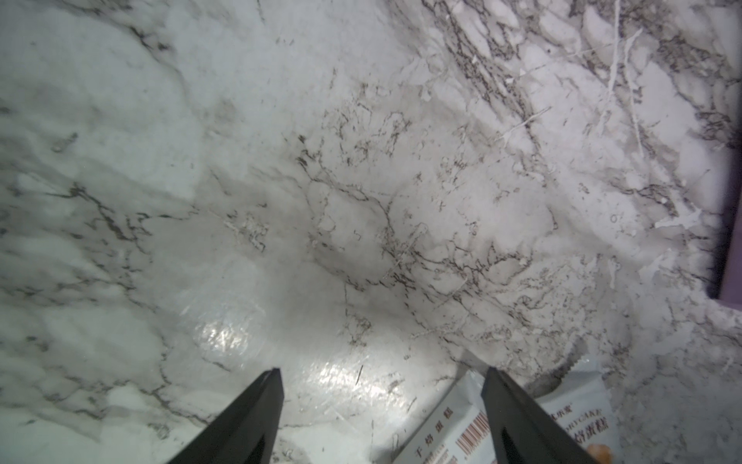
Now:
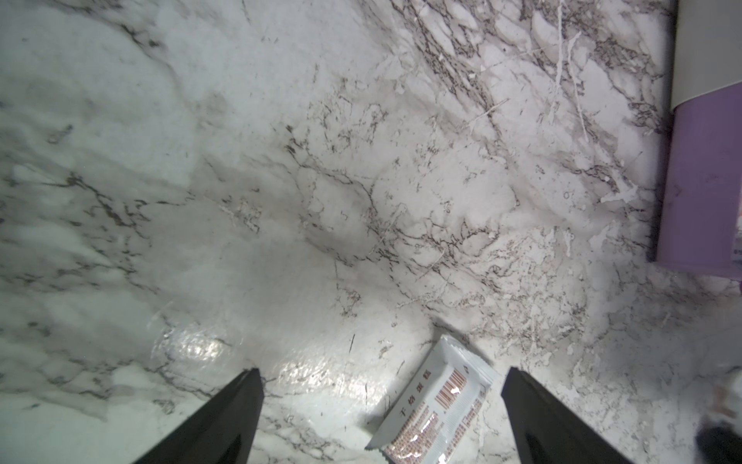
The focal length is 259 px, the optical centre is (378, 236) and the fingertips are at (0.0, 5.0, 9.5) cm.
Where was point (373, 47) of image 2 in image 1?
[398, 49]
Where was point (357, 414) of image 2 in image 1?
[362, 452]
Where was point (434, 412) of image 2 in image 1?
[454, 457]
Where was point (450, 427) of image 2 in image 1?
out of view
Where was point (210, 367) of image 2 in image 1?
[207, 392]
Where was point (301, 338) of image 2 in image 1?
[305, 366]
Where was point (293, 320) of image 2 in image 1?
[297, 346]
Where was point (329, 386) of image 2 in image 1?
[333, 420]
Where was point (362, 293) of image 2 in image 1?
[373, 321]
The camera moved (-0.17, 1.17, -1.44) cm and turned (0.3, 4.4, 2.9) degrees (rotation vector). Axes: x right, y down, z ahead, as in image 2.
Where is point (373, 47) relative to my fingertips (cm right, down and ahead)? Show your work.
Same point in image 1: (398, 49)
Lens distortion: small
With the camera's turn undone = (398, 49) rotated by (-0.3, -4.4, -2.9) degrees = (369, 51)
Disparity in x = 369 - 373 = -4 px, too small to triangulate
Estimated depth: about 14.7 cm
Right of the camera: about -0.3 cm
Down from the camera: about -10.0 cm
From the fingertips = (right, down, depth) - fingertips = (-0.3, -10.0, 14.7) - (0.0, 5.0, 9.5) = (-0.3, -15.0, 5.2) cm
Between the fingers? no
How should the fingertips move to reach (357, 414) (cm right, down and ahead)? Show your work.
Same point in image 1: (362, 452)
Lens distortion: small
With the camera's turn undone = (362, 452) rotated by (-0.3, -4.4, -2.9) degrees = (353, 457)
Disparity in y = 457 - 414 = 43 px
Pixels from centre = 457 - 236 = 221 px
Depth = (focal length * move down - pixels from centre * move ahead) / disparity = (259 * 1.17 - 221 * (-1.44)) / 43 = (303.03 - (-318.24)) / 43 = 621.27 / 43 = 14.4 cm
Right of the camera: about -1.2 cm
Down from the camera: about 9.3 cm
From the fingertips = (right, down, depth) - fingertips = (-1.2, 9.3, 14.4) - (0.0, 5.0, 9.5) = (-1.2, 4.3, 4.9) cm
Between the fingers? no
